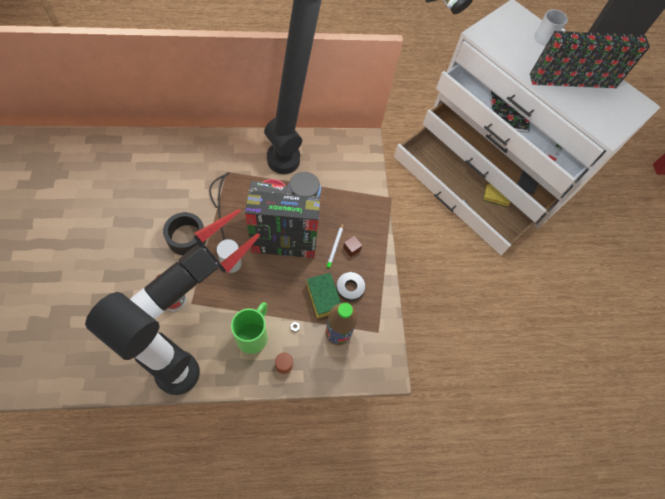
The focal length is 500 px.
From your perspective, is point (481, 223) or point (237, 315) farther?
point (481, 223)

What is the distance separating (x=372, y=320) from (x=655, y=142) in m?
2.015

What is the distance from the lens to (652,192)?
2.291 meters

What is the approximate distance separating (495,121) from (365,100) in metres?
0.683

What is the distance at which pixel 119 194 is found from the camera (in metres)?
1.323

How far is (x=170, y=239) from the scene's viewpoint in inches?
48.30

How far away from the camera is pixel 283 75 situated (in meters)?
1.121

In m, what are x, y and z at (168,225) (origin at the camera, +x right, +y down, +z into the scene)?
(-0.409, -0.059, 1.242)

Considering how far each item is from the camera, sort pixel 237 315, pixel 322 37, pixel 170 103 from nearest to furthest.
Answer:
pixel 237 315
pixel 322 37
pixel 170 103

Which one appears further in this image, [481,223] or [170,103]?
[481,223]

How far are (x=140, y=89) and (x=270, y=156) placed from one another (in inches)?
15.23

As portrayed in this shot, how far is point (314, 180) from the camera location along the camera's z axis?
1.262 meters

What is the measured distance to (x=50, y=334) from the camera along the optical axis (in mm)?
1154

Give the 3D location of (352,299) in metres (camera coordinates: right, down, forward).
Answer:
(0.048, 0.124, 1.232)

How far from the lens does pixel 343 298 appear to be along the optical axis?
1.235 metres

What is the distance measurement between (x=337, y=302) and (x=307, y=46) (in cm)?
57.7

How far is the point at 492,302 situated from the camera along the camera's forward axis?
78.70 inches

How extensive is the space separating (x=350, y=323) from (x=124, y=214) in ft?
2.205

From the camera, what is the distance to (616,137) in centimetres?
168.5

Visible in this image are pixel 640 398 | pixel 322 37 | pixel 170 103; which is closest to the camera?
pixel 322 37

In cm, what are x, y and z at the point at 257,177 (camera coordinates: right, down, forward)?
(-20.8, -19.8, 137.6)

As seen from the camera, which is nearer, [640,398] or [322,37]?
[322,37]

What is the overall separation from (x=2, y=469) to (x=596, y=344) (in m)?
2.160
